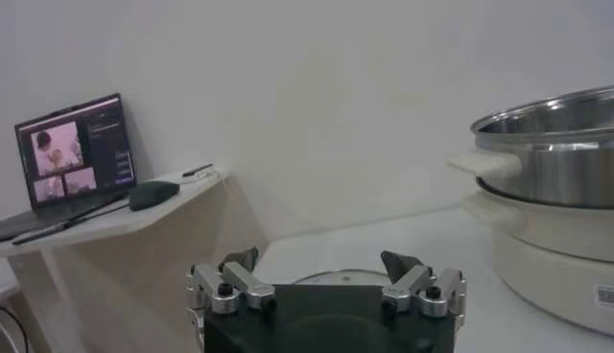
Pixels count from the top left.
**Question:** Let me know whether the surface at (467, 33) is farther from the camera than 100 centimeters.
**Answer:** no

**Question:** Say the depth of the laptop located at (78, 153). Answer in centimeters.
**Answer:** 85.2

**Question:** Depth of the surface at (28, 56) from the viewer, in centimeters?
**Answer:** 85.0

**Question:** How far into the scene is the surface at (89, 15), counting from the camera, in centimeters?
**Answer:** 79.4

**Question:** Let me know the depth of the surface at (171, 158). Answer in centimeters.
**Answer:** 83.5

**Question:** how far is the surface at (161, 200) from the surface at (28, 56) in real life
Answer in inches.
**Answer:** 26.5

